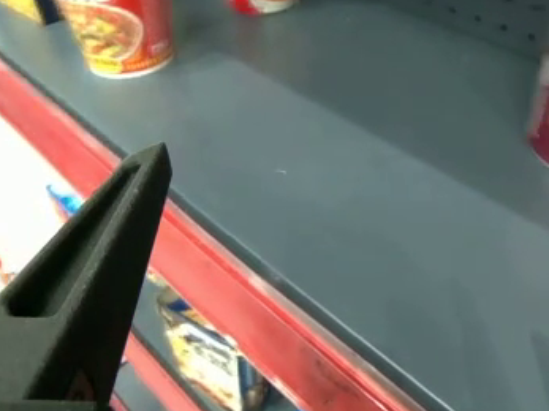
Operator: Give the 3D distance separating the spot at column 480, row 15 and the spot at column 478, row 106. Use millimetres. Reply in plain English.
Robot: Around 110 mm.
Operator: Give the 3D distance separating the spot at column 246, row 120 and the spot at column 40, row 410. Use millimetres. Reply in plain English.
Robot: Around 296 mm.
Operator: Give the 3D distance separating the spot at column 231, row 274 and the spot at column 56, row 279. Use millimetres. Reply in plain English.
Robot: Around 174 mm.
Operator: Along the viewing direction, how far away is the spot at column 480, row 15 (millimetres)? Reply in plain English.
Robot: The depth is 406 mm.
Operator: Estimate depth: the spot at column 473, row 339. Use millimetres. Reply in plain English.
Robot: 225 mm from the camera.
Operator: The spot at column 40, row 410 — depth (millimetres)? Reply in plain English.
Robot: About 66 mm from the camera.
